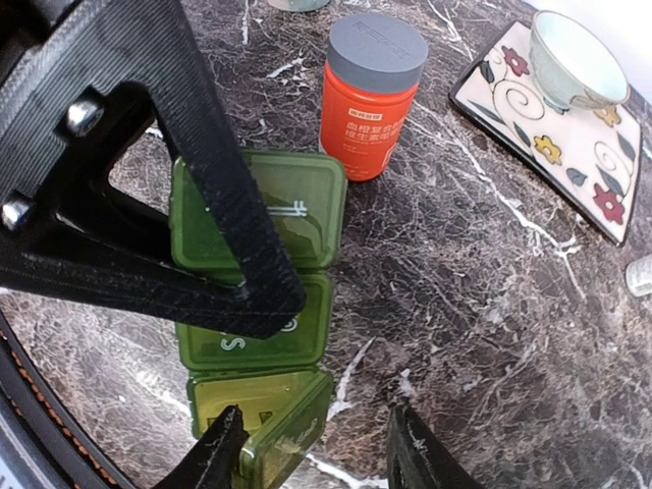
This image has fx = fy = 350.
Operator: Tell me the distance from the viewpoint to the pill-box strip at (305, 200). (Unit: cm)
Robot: 8.0 cm.
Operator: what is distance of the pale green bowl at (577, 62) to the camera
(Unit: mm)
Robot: 260 mm.
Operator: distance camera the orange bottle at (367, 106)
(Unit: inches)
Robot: 6.6 in.
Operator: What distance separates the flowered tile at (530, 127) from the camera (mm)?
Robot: 265 mm.
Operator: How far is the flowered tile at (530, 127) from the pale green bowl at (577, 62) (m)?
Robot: 0.116 m.
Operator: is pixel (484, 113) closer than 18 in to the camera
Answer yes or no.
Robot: Yes.
